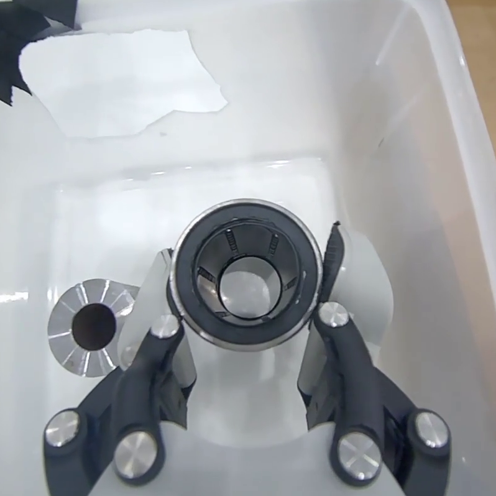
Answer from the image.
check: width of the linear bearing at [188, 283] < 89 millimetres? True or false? true
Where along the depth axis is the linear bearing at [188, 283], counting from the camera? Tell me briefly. Looks like 100 millimetres.
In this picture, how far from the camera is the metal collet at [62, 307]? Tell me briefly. 117 millimetres from the camera.
